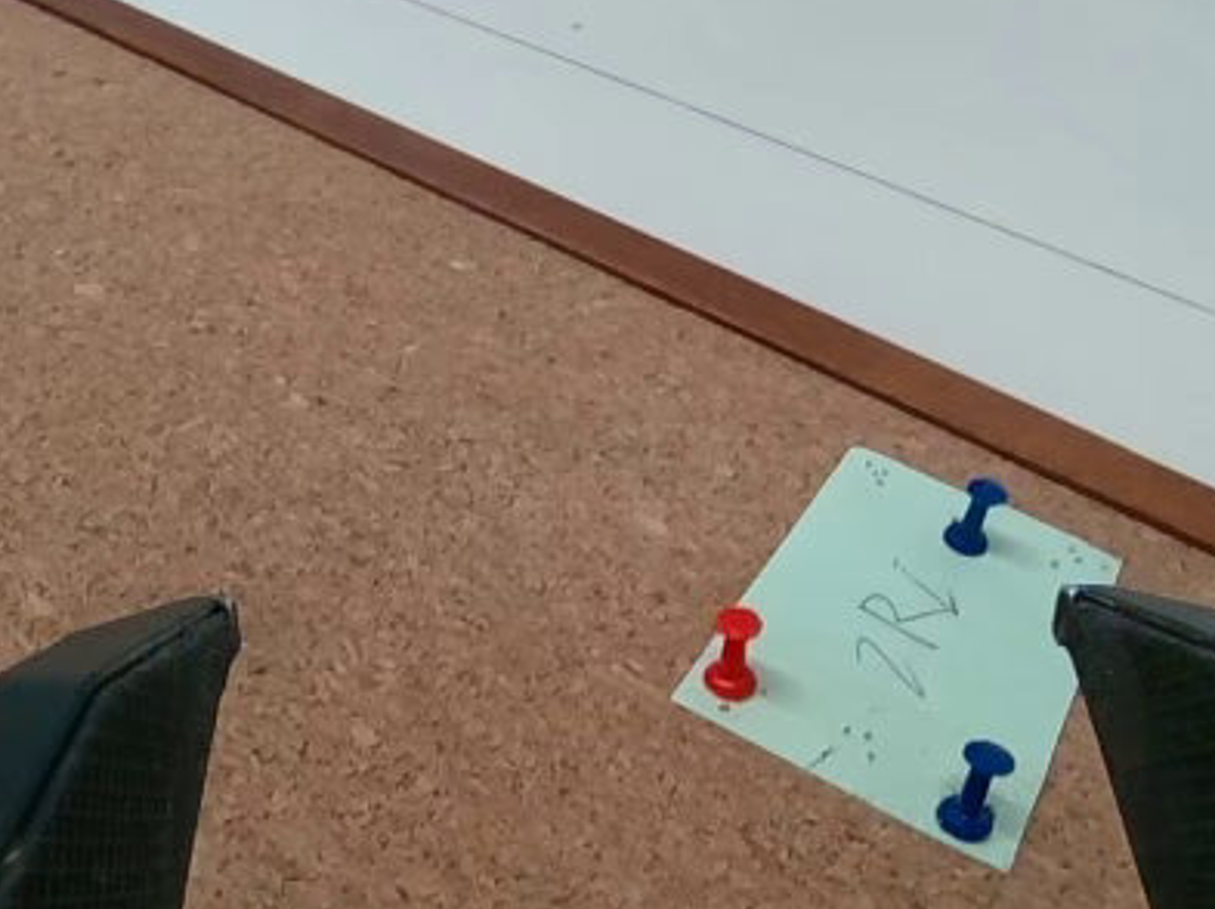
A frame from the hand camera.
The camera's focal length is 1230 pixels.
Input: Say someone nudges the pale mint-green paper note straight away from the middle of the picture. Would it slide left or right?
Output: right
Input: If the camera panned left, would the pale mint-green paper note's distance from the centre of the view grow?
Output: yes
